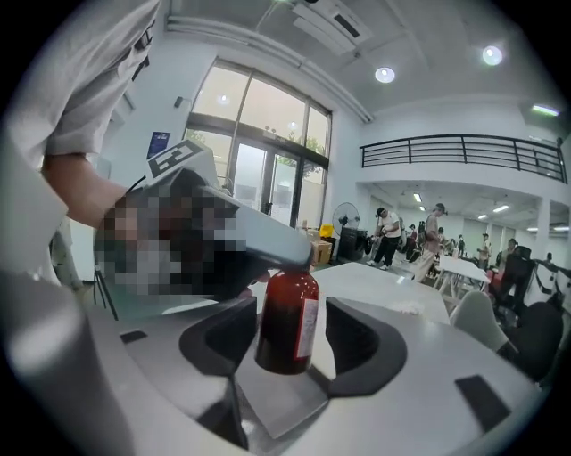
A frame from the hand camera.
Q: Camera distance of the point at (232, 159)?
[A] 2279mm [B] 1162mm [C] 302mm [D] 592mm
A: A
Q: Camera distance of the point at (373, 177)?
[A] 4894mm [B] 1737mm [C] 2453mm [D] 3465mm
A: D
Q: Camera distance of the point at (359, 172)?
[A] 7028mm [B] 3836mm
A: B
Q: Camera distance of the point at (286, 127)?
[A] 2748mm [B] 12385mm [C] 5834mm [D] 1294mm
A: A
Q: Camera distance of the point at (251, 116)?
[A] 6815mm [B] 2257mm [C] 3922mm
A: B
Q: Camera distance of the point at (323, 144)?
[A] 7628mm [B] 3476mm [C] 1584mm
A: B
